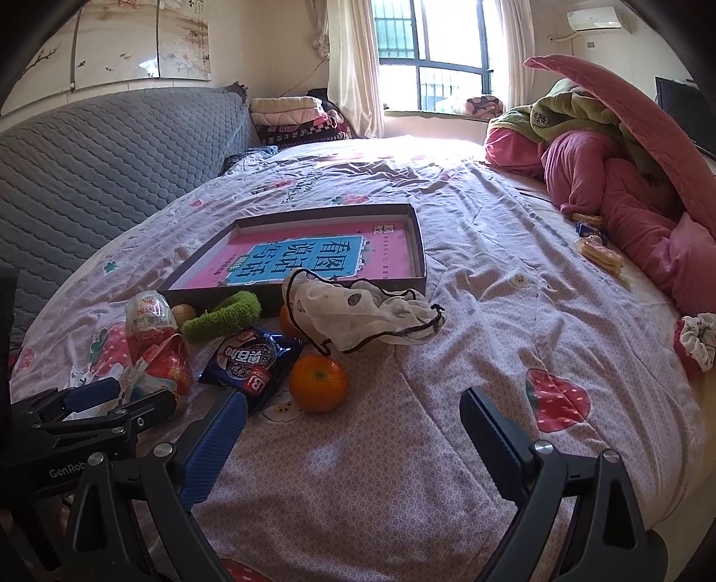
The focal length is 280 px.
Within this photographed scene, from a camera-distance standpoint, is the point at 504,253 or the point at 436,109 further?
the point at 436,109

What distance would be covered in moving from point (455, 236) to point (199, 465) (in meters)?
0.385

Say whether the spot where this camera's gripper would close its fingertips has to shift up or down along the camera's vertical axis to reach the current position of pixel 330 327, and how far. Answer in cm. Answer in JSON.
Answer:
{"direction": "up", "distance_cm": 2.8}

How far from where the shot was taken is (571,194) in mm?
427

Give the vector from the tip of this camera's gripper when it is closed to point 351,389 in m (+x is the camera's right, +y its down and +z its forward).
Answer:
(-0.003, 0.016, 0.058)

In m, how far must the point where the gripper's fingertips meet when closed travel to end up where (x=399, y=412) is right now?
0.056

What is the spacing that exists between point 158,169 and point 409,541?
1.238 metres

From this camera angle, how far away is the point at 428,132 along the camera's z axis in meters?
2.325

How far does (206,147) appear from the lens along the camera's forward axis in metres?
1.043

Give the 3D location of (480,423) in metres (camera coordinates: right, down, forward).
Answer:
(0.046, 0.040, 0.087)

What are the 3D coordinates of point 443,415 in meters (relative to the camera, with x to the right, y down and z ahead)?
(0.057, 0.065, 0.162)

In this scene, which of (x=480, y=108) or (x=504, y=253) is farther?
(x=480, y=108)

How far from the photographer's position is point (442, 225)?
392 mm

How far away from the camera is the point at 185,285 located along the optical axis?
1.043 ft

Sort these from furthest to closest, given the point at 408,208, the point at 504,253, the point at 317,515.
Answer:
the point at 408,208
the point at 504,253
the point at 317,515

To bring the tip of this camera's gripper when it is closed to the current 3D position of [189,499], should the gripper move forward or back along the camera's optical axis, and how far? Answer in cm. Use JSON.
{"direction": "back", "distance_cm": 7.5}

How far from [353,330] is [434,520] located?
0.117m

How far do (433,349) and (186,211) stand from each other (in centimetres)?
71.3

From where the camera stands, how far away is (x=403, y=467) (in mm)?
140

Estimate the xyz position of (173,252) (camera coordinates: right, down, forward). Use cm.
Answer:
(-31.9, -10.8, 39.9)

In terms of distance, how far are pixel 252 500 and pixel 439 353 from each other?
0.164 meters

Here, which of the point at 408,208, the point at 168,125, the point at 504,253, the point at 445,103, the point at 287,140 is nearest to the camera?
the point at 504,253

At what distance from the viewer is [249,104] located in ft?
4.509

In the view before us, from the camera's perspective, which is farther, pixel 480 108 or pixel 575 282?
pixel 480 108

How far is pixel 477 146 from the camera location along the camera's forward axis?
3.717 ft

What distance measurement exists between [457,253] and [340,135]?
186.2 centimetres

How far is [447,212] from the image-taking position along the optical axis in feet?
1.434
